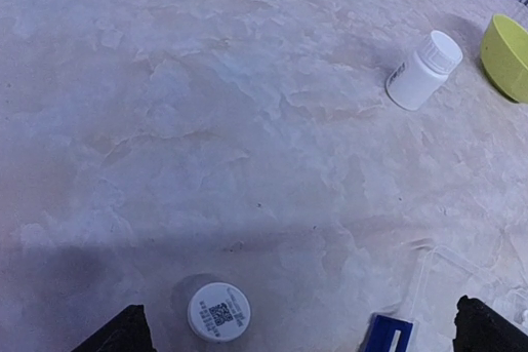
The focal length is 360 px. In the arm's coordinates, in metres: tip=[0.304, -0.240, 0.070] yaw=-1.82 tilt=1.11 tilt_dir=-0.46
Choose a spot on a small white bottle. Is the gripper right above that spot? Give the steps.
Small white bottle: at (416, 79)
Where the gripper would land: (248, 341)
Offset right in the image ≈ 0.102 m
Offset up in the image ≈ 0.164 m
Image right, in the arm's axes = (cos(yaw), sin(yaw)) = (cos(-1.82), sin(-1.82)) = (-0.247, -0.969)
Image up, in the arm's axes = (-sin(yaw), cos(yaw)) = (0.969, -0.247)
Move = offset right × image right + offset up × image up = 0.102 × (-0.247, -0.969) + 0.164 × (0.969, -0.247) = (0.134, -0.139) m
Target = tip + move = (0.304, -0.240) + (0.134, -0.139) = (0.438, -0.379) m
Distance to move = √(0.134² + (-0.139)²) = 0.193 m
Lined up (within 0.02 m)? 0.193 ≥ 0.02, so no
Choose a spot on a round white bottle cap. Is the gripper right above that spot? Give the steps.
Round white bottle cap: at (218, 308)
Where the gripper would land: (248, 341)
Offset right in the image ≈ -0.016 m
Offset up in the image ≈ 0.011 m
Image right, in the arm's axes = (cos(yaw), sin(yaw)) = (cos(-1.82), sin(-1.82)) = (-0.247, -0.969)
Image up, in the arm's axes = (-sin(yaw), cos(yaw)) = (0.969, -0.247)
Move = offset right × image right + offset up × image up = -0.016 × (-0.247, -0.969) + 0.011 × (0.969, -0.247) = (0.015, 0.013) m
Target = tip + move = (0.304, -0.240) + (0.015, 0.013) = (0.319, -0.227) m
Distance to move = √(0.015² + 0.013²) = 0.01985 m
Lined up (within 0.02 m)? 0.01985 < 0.02, so yes
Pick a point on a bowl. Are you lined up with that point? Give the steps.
Bowl: at (519, 67)
Where the gripper would land: (248, 341)
Offset right in the image ≈ 0.235 m
Offset up in the image ≈ 0.221 m
Image right, in the arm's axes = (cos(yaw), sin(yaw)) = (cos(-1.82), sin(-1.82)) = (-0.247, -0.969)
Image up, in the arm's axes = (-sin(yaw), cos(yaw)) = (0.969, -0.247)
Move = offset right × image right + offset up × image up = 0.235 × (-0.247, -0.969) + 0.221 × (0.969, -0.247) = (0.156, -0.282) m
Target = tip + move = (0.304, -0.240) + (0.156, -0.282) = (0.460, -0.522) m
Distance to move = √(0.156² + (-0.282)²) = 0.322 m
Lined up (within 0.02 m)? 0.322 ≥ 0.02, so no
